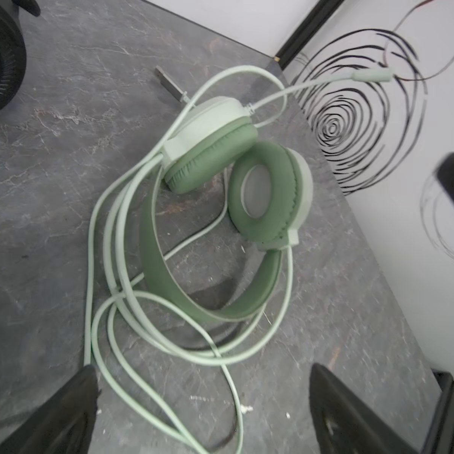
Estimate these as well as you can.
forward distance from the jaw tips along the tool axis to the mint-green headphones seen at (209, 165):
15.8 centimeters
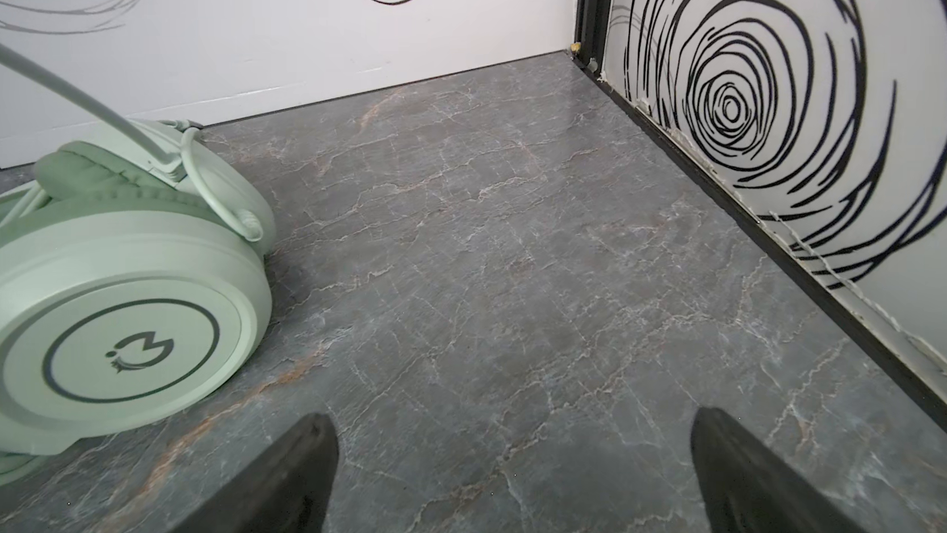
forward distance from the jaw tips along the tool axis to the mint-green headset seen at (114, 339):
5.3 centimeters
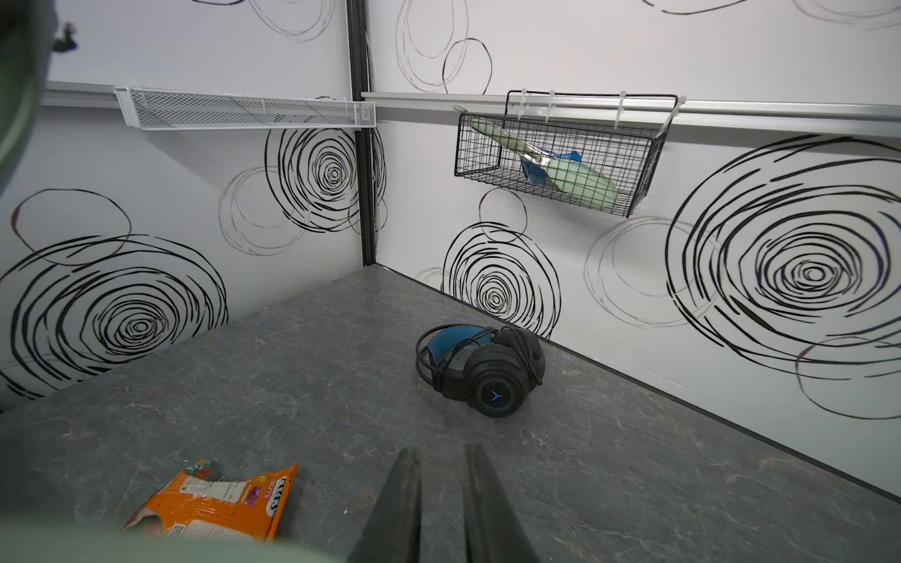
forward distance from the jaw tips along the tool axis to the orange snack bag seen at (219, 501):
12.9 centimeters
